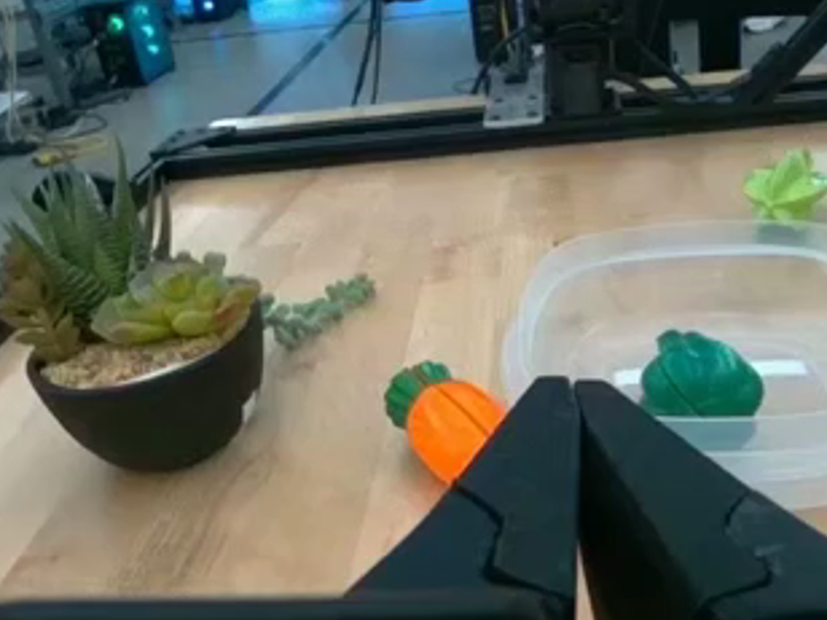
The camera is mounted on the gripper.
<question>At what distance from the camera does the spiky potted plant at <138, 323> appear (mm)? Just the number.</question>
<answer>371</answer>
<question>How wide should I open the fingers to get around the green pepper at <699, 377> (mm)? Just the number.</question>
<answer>44</answer>
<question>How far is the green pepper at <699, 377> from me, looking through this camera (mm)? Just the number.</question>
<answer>331</answer>
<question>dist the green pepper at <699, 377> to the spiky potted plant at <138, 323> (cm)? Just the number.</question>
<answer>24</answer>
